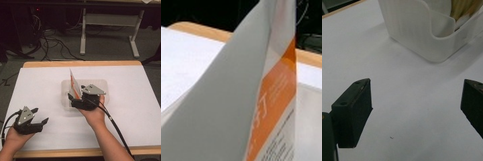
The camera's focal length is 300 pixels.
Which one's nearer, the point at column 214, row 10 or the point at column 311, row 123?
The point at column 311, row 123.

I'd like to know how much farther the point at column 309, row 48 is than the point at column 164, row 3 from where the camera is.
About 43.7 centimeters.

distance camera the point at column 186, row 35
About 48.2 centimeters.

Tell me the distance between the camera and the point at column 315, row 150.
About 21.7 centimeters.

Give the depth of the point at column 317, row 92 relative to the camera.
About 20.4 centimeters.

